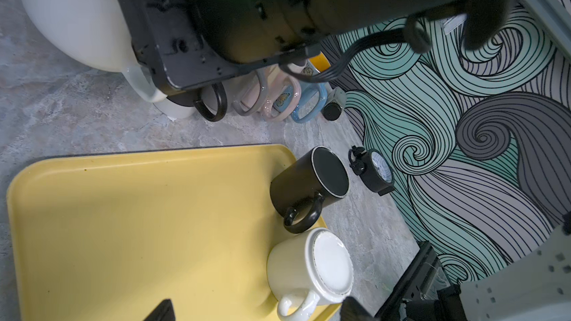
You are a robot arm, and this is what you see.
To line the white mug seen at (310, 269) up with the gripper, the robot's other arm would have to move it in this image to the left.
The way the black mug seen at (312, 184) must go, vertically in the frame, to land at the white mug seen at (310, 269) is down.
Horizontally, the black mug seen at (312, 184) falls on this side of the gripper in the photo: right
